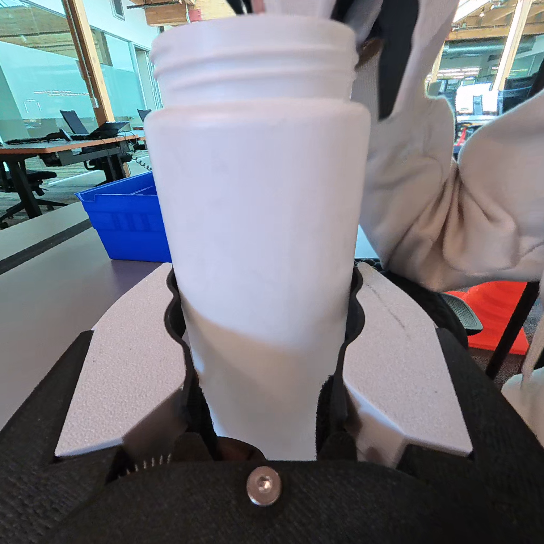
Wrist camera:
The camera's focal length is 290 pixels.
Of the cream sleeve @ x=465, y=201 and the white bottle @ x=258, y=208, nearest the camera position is the white bottle.
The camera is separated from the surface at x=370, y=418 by 64mm.
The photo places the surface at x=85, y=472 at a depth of 52mm.
